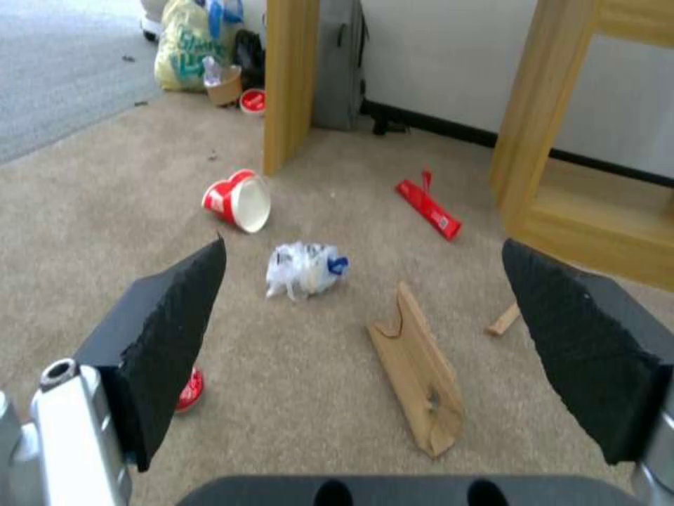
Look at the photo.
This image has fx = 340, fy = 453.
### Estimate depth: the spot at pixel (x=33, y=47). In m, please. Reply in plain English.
About 1.46 metres.

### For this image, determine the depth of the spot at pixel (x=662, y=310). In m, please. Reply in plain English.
About 0.77 metres.

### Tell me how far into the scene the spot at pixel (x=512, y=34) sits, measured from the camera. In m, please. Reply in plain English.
It's about 1.25 metres away.

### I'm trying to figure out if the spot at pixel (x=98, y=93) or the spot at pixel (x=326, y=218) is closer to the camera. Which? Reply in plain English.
The spot at pixel (x=326, y=218) is in front.

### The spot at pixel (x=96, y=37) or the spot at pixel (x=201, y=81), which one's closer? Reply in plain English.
The closer one is the spot at pixel (x=201, y=81).

